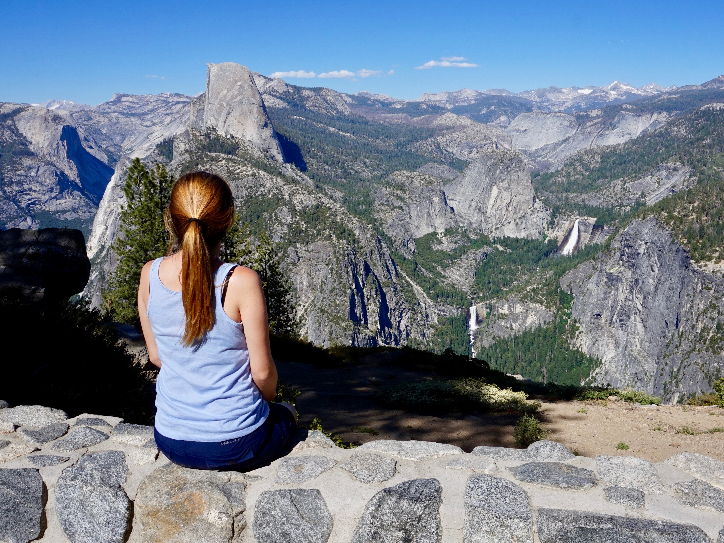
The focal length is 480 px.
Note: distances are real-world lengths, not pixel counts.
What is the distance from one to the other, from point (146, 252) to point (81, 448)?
19.5m

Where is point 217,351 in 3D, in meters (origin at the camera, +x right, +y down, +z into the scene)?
(-1.09, 0.61, 3.75)

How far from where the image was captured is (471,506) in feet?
12.3

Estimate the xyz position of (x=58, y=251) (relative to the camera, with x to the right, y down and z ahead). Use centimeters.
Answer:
(-914, -59, 1529)

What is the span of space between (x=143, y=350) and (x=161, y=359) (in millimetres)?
9897

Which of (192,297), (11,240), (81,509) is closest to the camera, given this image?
(192,297)

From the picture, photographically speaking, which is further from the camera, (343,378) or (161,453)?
(343,378)

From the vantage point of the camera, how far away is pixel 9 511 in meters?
4.41

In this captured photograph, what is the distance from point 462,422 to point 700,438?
5243 millimetres

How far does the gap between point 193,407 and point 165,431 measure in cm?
40

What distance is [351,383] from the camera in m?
17.5

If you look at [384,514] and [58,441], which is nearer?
[384,514]

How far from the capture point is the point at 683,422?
11.3 metres

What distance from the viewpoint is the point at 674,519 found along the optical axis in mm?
3560

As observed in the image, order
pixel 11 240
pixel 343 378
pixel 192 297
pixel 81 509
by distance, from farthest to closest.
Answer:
pixel 343 378, pixel 11 240, pixel 81 509, pixel 192 297

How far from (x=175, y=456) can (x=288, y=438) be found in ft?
3.28

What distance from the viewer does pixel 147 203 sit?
23094 millimetres

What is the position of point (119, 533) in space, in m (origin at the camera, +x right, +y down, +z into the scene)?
(-2.00, 2.18, 4.15)

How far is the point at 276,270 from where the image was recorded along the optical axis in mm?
30533

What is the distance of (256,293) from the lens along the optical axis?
356 cm

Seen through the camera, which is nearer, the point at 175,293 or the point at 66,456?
the point at 175,293

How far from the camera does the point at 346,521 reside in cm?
388

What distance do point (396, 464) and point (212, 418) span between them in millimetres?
1730
